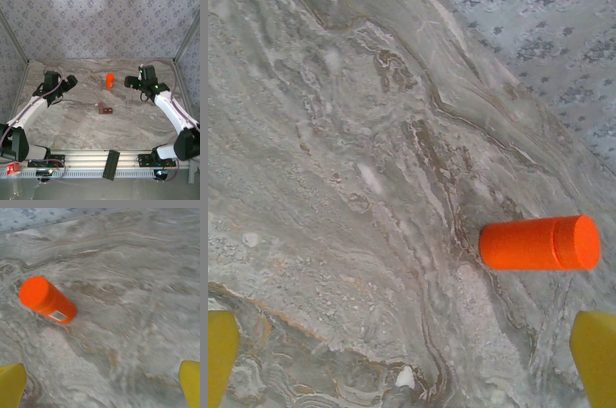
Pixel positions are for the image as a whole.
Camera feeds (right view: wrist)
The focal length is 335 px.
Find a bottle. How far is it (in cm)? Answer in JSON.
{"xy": [539, 243], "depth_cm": 31.7}
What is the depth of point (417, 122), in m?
0.348
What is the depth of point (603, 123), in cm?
56.4
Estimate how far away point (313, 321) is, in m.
0.252
